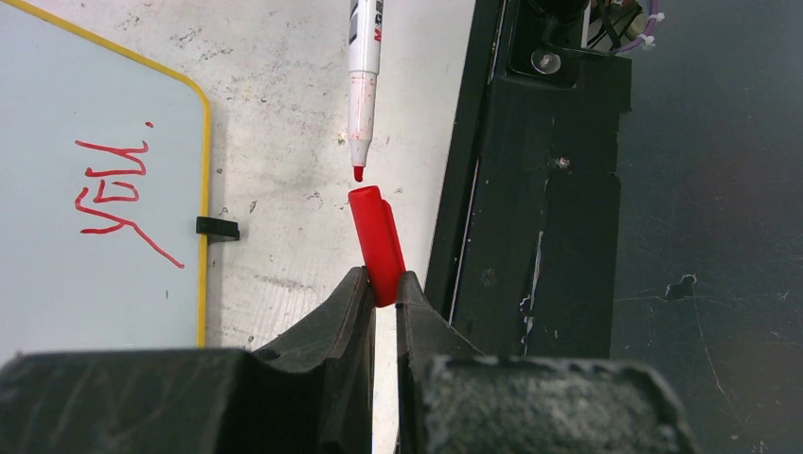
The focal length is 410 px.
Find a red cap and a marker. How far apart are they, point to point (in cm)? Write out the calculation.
Red cap: pixel (377, 235), depth ≈ 13.8 cm
Marker: pixel (358, 111), depth ≈ 12.7 cm
Difference across the image ≈ 3.9 cm
Depth difference = 13.8 - 12.7 = 1.1 cm
Straight-line distance = sqrt(difference across the image^2 + depth difference^2) = sqrt(3.9^2 + 1.1^2) = 4.1 cm
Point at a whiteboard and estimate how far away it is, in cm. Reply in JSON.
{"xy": [104, 115], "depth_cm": 27.2}
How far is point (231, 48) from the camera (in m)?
0.386
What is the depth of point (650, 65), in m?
0.414
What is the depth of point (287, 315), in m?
0.328
